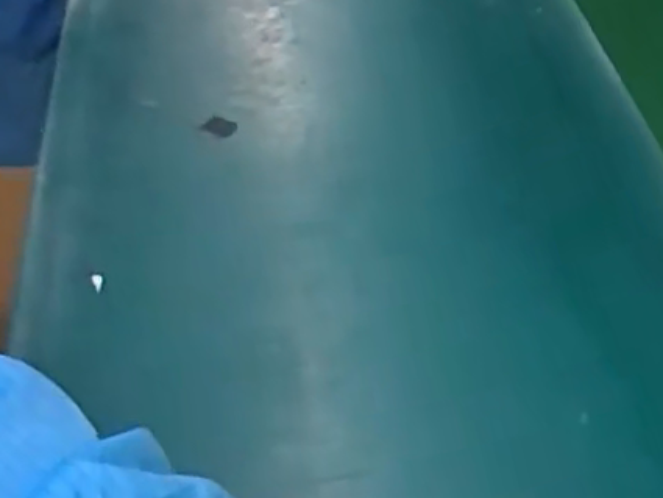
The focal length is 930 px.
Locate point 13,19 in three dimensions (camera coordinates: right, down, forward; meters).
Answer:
(-0.354, -0.259, 1.072)

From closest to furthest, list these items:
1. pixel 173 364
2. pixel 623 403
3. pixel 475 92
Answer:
pixel 623 403 < pixel 173 364 < pixel 475 92

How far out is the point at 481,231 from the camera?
47.7cm

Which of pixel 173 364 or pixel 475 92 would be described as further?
pixel 475 92

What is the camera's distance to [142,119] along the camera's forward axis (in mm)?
579

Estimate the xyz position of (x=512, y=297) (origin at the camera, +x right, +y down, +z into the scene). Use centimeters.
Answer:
(8.9, 2.4, 45.1)

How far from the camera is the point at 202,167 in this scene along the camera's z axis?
543 mm

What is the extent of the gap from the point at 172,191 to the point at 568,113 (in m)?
0.229

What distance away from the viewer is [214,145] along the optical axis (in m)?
0.554

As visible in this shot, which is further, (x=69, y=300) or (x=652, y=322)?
(x=69, y=300)

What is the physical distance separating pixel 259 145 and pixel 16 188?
610 mm

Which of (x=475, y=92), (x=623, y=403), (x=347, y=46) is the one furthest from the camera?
(x=347, y=46)

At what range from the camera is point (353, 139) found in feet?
1.768

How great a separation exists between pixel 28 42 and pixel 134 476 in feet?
2.963

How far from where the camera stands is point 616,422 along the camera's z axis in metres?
0.405

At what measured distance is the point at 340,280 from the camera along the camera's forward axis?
475mm

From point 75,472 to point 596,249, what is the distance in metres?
0.273

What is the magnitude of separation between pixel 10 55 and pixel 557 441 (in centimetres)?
91.8

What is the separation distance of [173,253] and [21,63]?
73.4 centimetres

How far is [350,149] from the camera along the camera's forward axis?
1.752ft

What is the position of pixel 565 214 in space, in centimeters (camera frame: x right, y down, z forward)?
(12.1, -1.8, 47.0)

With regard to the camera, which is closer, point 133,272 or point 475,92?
point 133,272

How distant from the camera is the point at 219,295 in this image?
479 mm
